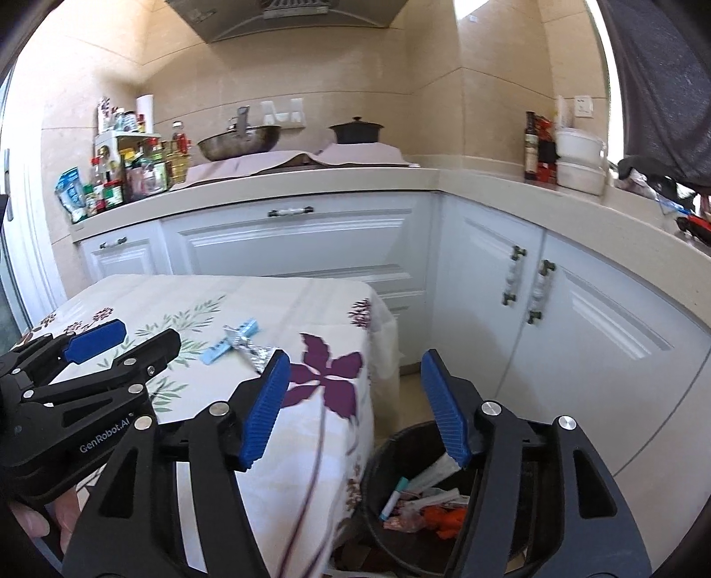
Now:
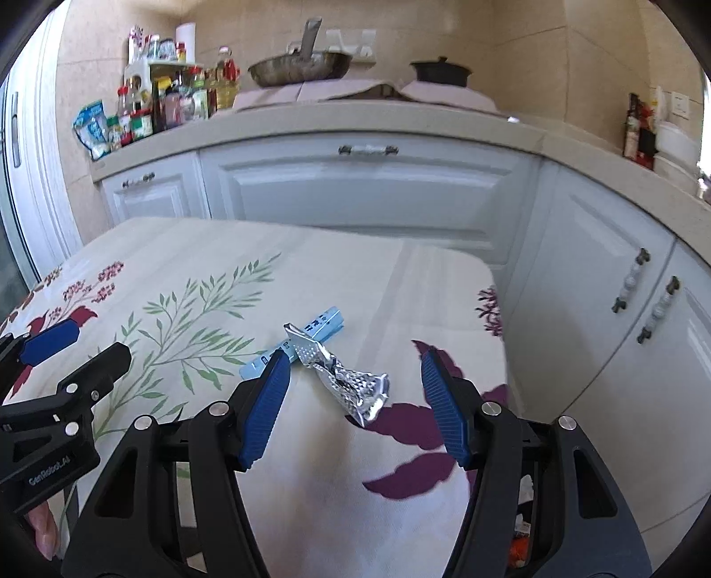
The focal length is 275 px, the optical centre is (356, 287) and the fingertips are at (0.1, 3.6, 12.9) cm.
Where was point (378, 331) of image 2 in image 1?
[280, 330]
